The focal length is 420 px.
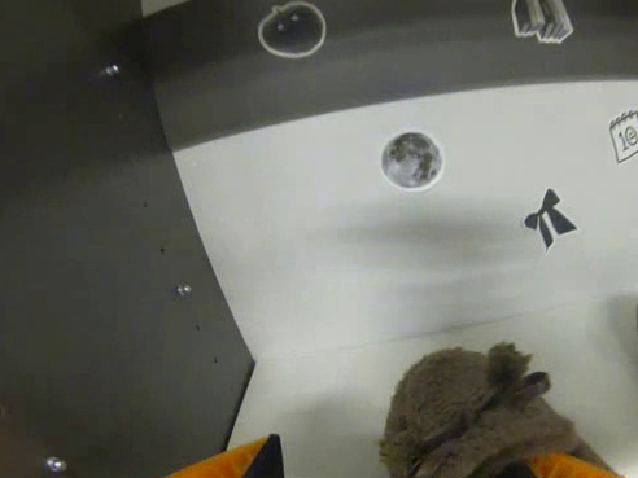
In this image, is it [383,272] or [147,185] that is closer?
[147,185]

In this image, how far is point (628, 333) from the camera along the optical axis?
24.5 centimetres

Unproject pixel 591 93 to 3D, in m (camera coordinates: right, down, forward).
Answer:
(0.187, -0.124, 0.231)

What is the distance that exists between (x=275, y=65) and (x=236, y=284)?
0.594 feet

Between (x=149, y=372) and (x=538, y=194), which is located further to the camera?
(x=538, y=194)

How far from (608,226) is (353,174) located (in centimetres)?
20.7

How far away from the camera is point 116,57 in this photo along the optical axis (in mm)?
212

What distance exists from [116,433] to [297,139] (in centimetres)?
22.0

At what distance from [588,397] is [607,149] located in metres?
0.20

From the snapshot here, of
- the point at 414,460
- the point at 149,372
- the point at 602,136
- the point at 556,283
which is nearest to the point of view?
the point at 414,460

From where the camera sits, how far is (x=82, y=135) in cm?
18.2

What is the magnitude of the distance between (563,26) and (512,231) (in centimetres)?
17.9

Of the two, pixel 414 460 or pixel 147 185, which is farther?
pixel 147 185

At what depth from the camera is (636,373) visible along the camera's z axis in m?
0.21

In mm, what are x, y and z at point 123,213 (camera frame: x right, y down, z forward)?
(-110, -18, 214)

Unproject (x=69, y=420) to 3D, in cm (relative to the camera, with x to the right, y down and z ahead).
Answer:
(-10.8, 8.0, 13.3)

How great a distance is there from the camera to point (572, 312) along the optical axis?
29.0 centimetres

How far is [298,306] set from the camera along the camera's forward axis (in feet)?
1.04

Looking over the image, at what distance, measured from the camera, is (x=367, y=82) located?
0.25m

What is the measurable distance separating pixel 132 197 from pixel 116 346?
0.316ft

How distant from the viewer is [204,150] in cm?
27.3

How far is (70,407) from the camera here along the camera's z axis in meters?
0.14

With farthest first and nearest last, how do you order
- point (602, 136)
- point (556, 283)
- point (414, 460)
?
point (556, 283), point (602, 136), point (414, 460)
